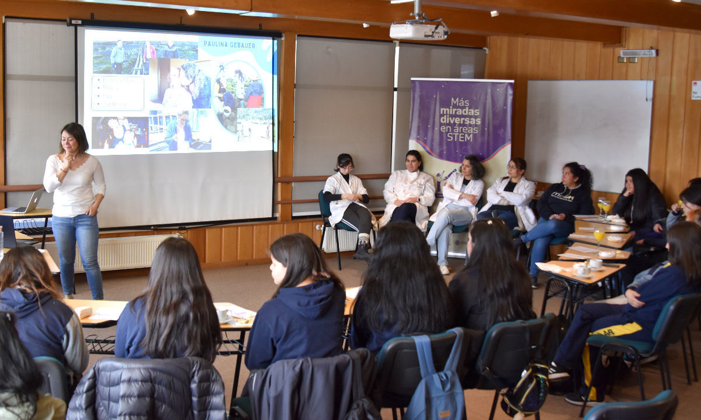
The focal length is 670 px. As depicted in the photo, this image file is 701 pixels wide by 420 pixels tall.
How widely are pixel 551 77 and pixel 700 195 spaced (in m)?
3.04

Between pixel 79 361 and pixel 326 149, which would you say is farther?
pixel 326 149

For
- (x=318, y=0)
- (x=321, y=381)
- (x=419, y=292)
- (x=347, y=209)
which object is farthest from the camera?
(x=347, y=209)

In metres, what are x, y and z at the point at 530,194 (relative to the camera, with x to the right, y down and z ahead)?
(1.83, -0.16, 6.80)

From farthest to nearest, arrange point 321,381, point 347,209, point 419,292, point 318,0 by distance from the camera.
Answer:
point 347,209
point 318,0
point 419,292
point 321,381

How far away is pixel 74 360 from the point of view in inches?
107

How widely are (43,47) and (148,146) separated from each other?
1219 mm

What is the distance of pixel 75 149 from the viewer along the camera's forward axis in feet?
16.5

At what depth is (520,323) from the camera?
2.94 m

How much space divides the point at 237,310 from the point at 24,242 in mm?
2631

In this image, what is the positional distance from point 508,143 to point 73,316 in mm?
5490

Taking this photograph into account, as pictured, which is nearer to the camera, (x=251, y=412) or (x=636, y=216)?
(x=251, y=412)

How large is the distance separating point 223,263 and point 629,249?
152 inches

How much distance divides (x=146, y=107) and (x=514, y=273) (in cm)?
427

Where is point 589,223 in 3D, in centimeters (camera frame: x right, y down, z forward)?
(210, 12, 589)

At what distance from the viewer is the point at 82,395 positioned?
231 cm

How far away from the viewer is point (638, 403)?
1948mm

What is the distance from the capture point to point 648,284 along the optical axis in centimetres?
366

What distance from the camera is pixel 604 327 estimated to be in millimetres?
3807

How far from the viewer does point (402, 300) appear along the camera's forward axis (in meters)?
2.92

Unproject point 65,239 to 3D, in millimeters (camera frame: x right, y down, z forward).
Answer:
(-2162, 222, 5074)

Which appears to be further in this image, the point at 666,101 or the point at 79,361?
the point at 666,101

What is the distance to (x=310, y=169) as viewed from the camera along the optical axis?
284 inches
